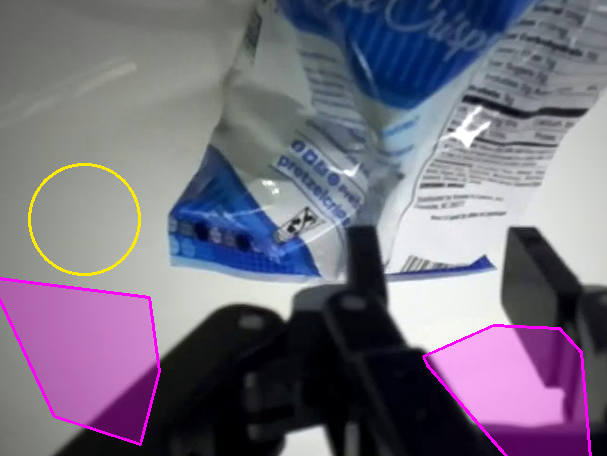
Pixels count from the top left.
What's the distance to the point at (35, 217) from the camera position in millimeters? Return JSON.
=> {"value_mm": 271}
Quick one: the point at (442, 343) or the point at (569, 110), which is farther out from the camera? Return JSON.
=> {"value": "point at (442, 343)"}
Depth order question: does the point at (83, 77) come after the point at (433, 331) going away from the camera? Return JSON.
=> {"value": false}
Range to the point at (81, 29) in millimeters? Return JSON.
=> {"value_mm": 214}
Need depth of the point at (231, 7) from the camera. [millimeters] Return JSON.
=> {"value_mm": 208}
